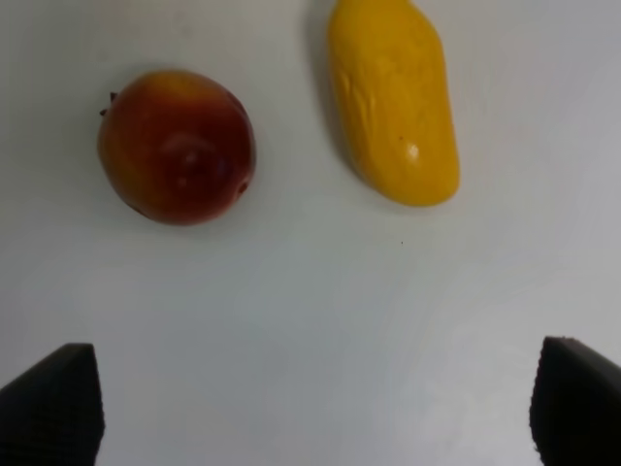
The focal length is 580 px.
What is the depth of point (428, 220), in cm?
35.0
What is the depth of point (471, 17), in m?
0.352
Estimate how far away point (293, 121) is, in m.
0.350
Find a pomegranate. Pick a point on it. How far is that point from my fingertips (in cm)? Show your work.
Where the fingertips would meet: at (330, 386), depth ≈ 12.0 cm
Pomegranate: at (177, 146), depth ≈ 27.8 cm
Ahead = object depth - fingertip depth = 27.8 - 12.0 = 15.8 cm
Right of the fingertips ≈ -6.7 cm
Down from the fingertips ≈ -7.4 cm
Straight-line distance = √(ahead² + right² + down²) = √(15.8² + (-6.7)² + (-7.4)²) = 18.7 cm
